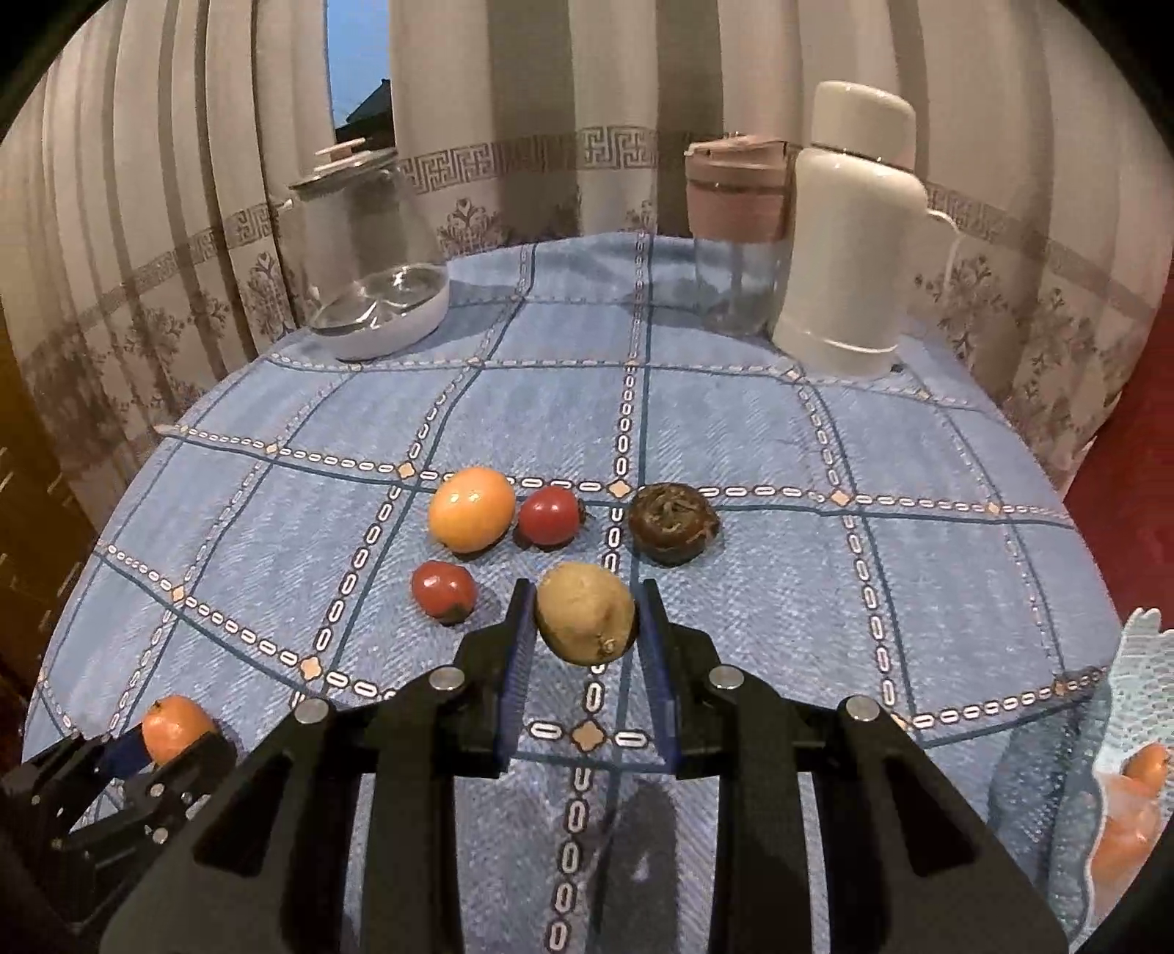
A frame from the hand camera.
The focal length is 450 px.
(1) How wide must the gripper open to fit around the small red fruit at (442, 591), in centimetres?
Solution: 3.0 centimetres.
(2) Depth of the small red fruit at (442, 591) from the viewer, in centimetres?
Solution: 17.6 centimetres.
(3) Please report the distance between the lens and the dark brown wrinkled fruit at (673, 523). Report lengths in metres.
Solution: 0.197 metres.
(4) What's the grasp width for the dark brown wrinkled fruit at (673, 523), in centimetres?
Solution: 4.2 centimetres.
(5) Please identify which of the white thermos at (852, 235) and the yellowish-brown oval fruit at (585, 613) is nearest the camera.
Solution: The yellowish-brown oval fruit.
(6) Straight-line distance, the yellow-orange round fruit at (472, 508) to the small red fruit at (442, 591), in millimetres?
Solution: 42 millimetres.
